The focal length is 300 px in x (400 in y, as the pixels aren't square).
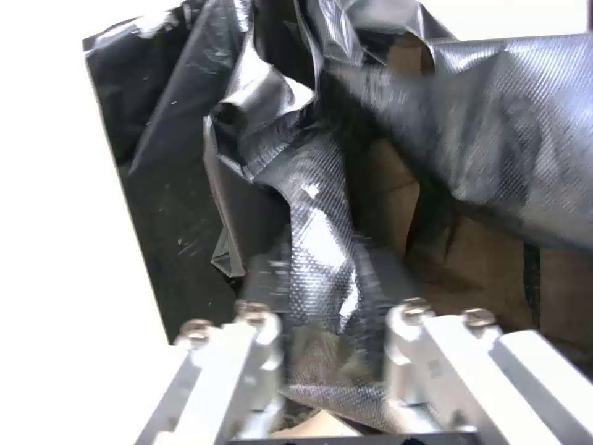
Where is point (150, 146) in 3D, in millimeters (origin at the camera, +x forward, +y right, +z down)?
(267, -130, -54)

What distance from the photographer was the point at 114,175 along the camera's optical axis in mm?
273

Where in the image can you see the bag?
[322, 247]

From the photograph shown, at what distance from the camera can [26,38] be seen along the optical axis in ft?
0.772

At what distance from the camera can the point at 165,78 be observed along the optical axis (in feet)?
0.867

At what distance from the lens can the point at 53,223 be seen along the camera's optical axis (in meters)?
0.259

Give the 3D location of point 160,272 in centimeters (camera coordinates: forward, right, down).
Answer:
(29.8, -13.4, 3.4)

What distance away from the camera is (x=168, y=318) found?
1.012ft

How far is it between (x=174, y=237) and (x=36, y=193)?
11.3 centimetres

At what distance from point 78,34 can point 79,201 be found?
0.104m

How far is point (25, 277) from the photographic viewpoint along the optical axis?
0.838ft

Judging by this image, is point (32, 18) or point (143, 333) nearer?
point (32, 18)

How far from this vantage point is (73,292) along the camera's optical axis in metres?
0.273

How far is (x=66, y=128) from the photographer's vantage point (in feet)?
0.830

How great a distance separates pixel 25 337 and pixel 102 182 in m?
0.120

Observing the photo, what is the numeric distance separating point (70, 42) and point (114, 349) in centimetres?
21.0
